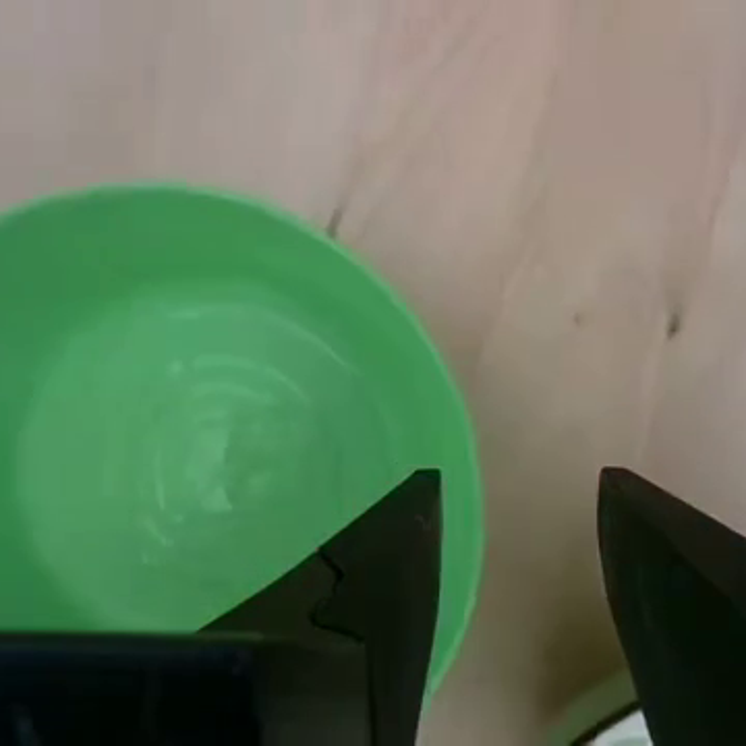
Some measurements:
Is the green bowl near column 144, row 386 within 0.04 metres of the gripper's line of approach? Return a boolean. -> False
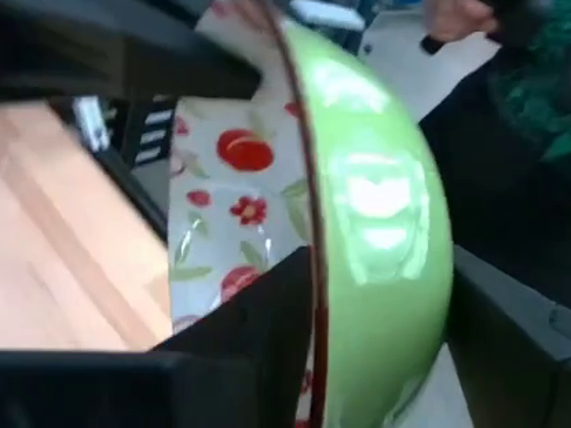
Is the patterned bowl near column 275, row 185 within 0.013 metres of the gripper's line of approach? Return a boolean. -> False
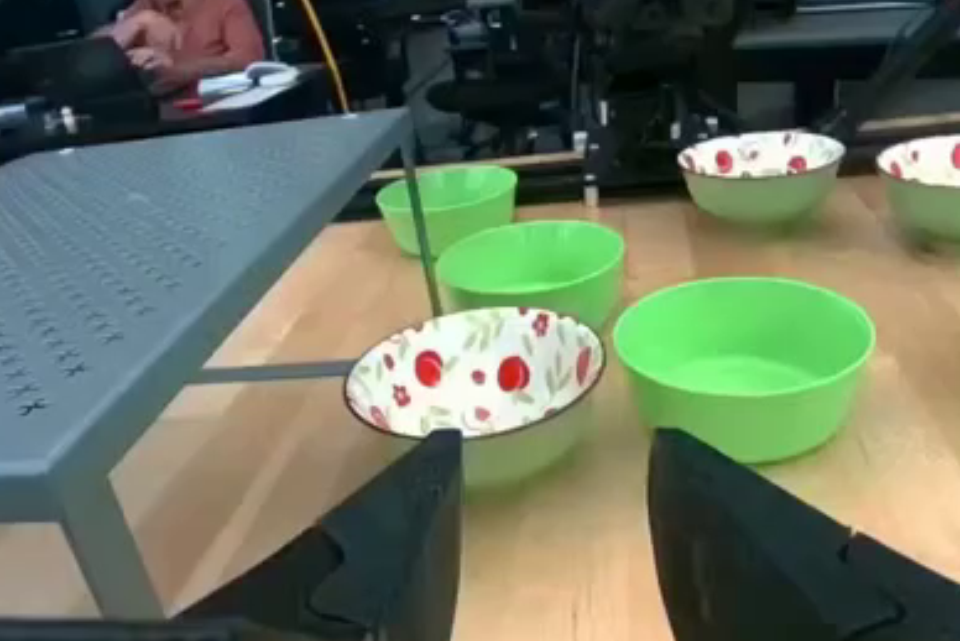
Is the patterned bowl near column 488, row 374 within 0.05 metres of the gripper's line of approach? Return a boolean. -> False
